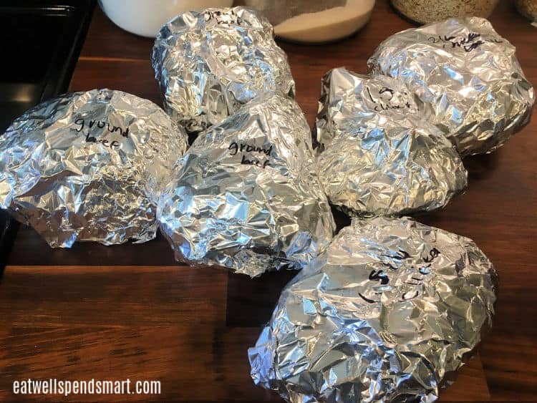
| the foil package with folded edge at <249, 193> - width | 135 millimeters |
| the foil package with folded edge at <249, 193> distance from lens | 555 millimeters |
